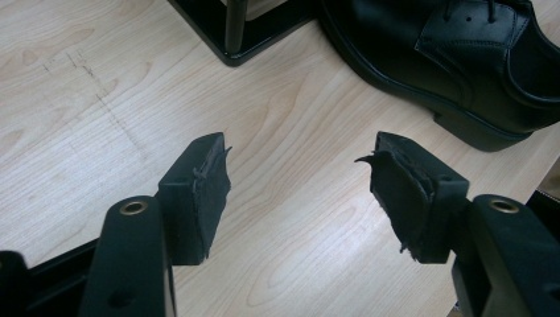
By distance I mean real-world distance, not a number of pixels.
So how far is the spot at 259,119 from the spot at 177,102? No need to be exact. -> 0.08 m
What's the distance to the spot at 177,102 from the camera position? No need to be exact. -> 0.26 m
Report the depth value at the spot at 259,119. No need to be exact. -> 0.28 m
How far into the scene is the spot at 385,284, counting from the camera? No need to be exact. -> 0.25 m
